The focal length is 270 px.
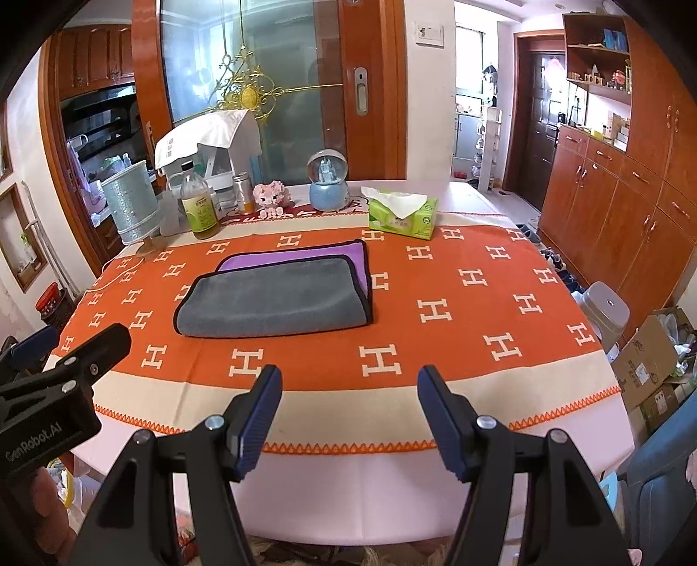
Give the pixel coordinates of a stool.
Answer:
[605, 305]

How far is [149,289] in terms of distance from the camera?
1.496 feet

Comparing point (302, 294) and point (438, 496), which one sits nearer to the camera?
point (438, 496)

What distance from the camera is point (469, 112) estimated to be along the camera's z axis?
2.57 meters

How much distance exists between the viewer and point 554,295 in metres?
0.38

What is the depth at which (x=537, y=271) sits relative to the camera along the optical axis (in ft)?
1.42

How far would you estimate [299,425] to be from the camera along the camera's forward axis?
266 millimetres

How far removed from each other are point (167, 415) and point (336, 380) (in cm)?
23.4

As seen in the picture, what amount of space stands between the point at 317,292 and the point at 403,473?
276mm

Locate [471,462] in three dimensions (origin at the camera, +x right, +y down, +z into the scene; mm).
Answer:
(37, 49, 63)

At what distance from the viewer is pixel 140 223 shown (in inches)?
18.65

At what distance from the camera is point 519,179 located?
2608 millimetres

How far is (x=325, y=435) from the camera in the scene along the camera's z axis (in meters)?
0.26

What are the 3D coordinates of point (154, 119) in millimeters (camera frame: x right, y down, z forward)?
(-701, -646, 594)

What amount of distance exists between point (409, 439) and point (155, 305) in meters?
0.49

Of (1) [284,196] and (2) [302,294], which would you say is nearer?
(2) [302,294]

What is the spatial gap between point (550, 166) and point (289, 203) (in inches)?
113.52

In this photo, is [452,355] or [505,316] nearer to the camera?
[452,355]
